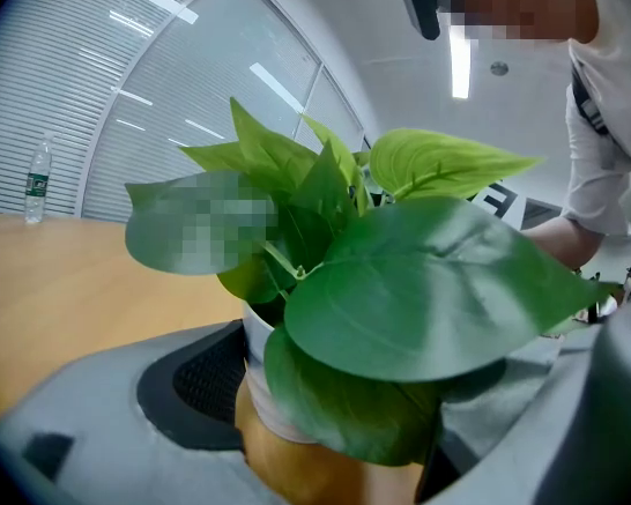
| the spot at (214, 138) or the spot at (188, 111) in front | spot at (188, 111) |
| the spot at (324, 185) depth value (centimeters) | 10 |
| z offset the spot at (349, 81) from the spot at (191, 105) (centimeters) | 90 |
